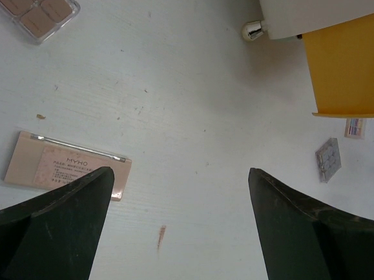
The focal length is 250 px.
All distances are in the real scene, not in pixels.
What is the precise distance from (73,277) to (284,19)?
28.9 centimetres

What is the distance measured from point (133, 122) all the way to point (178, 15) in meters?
0.134

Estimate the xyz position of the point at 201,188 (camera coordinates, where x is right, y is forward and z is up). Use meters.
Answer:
(0.020, 0.336, -0.064)

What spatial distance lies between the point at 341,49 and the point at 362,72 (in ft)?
0.095

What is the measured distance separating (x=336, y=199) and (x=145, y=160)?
0.477 meters

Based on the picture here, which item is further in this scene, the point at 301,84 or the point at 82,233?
the point at 301,84

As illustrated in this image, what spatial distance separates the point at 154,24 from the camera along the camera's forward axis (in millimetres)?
277

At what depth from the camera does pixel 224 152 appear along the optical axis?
0.353 metres

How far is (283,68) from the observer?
40.7cm

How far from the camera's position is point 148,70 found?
27.9 cm

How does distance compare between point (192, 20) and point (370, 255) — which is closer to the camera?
point (370, 255)

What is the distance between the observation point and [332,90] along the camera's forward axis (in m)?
0.267

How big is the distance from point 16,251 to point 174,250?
27.8cm

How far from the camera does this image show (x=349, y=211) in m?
0.599

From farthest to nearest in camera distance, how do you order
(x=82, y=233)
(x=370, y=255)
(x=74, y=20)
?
(x=74, y=20) > (x=82, y=233) > (x=370, y=255)

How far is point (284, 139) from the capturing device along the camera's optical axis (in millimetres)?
427

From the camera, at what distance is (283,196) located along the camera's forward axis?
9.6 centimetres

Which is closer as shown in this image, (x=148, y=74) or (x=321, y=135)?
(x=148, y=74)

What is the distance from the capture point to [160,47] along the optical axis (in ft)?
0.933

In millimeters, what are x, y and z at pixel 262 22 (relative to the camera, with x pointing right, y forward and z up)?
(97, 327, 151)

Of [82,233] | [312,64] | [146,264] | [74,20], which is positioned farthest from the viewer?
[146,264]

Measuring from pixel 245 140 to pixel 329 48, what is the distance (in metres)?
0.165

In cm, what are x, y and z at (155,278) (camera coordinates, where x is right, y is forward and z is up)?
(-3.9, 30.8, -17.2)
